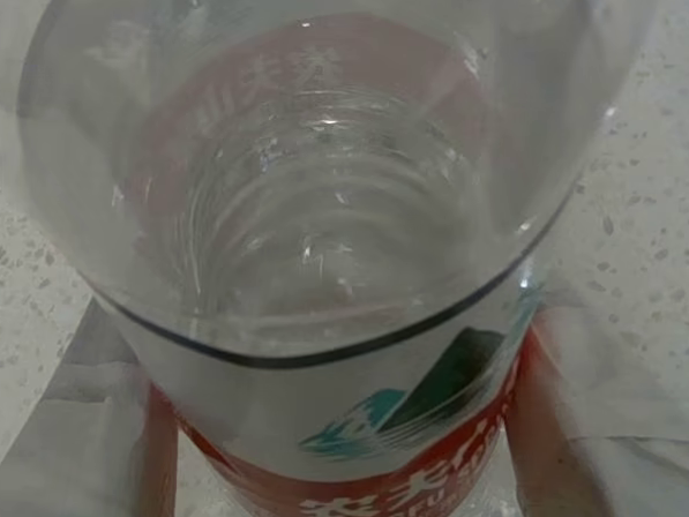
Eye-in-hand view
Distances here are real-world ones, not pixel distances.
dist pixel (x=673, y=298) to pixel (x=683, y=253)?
The distance is about 14mm.

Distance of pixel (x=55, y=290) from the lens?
The camera is 212mm from pixel (x=55, y=290).

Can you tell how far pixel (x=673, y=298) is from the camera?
That's 191mm.

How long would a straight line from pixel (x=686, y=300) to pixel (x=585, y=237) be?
Roughly 28mm in a straight line.

